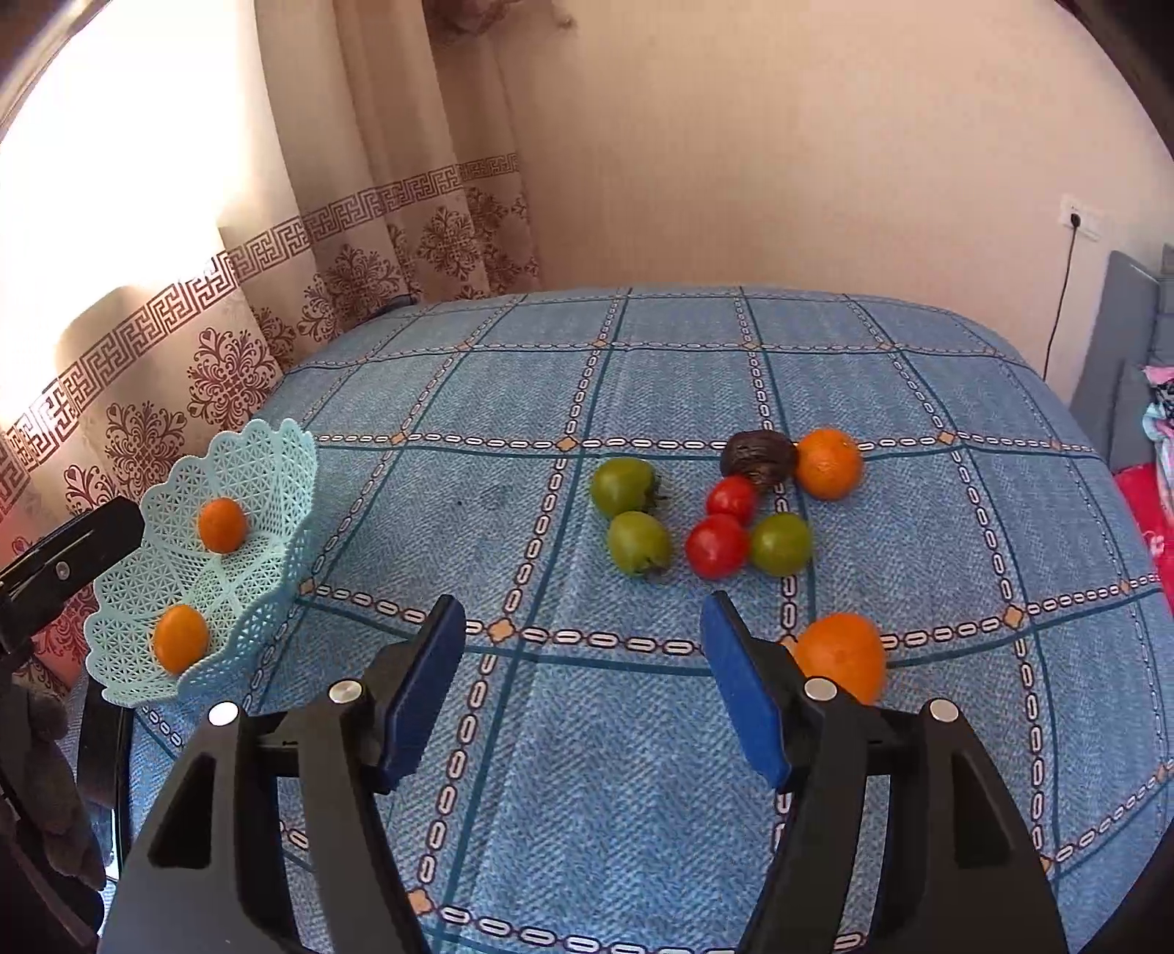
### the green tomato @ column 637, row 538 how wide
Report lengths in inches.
1in

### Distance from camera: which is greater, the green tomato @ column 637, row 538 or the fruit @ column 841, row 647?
The green tomato is deeper.

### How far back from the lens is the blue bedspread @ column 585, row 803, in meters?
That's 0.14m.

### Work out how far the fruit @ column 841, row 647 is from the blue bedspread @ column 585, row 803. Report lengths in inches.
~4in

